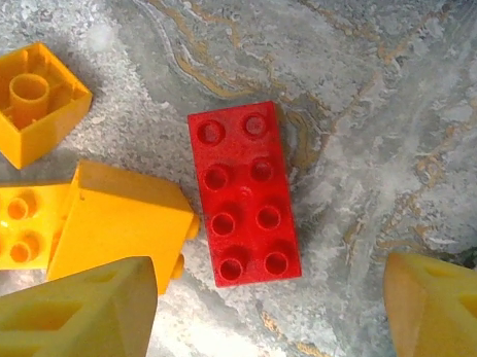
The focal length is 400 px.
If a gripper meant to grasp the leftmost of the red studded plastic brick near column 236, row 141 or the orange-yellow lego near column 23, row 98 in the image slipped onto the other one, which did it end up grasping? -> The red studded plastic brick.
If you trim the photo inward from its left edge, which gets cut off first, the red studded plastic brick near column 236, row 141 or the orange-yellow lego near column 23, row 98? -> The orange-yellow lego.
